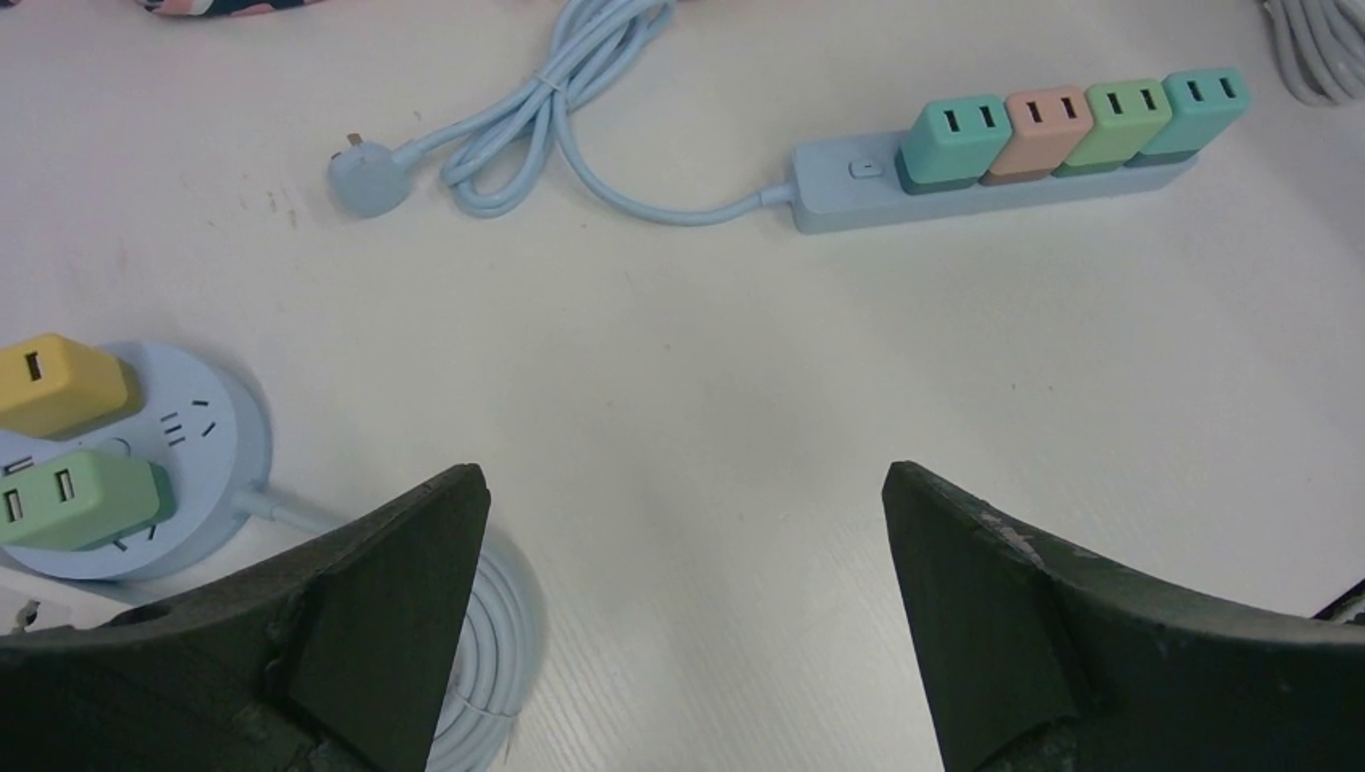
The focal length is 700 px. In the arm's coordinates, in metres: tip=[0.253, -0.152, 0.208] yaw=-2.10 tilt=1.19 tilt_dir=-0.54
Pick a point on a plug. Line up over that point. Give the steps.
Plug: pixel (87, 497)
Where the gripper would land: (676, 549)
Gap right in the picture ≈ -0.222 m
Gap up in the picture ≈ 0.013 m
Picture right, in the arm's axes = (cos(yaw), sin(yaw)) = (cos(-2.10), sin(-2.10)) = (-0.505, -0.863)
Picture up, in the arm's axes = (-sin(yaw), cos(yaw)) = (0.863, -0.505)
Move = gap right · picture right + gap up · picture up = -0.222 · (-0.505, -0.863) + 0.013 · (0.863, -0.505) = (0.123, 0.185) m
Target = tip + move = (0.253, -0.152) + (0.123, 0.185) = (0.376, 0.033) m
Length of the move = √(0.123² + 0.185²) = 0.222 m
Already lined up (within 0.02 m)? 0.222 ≥ 0.02, so no
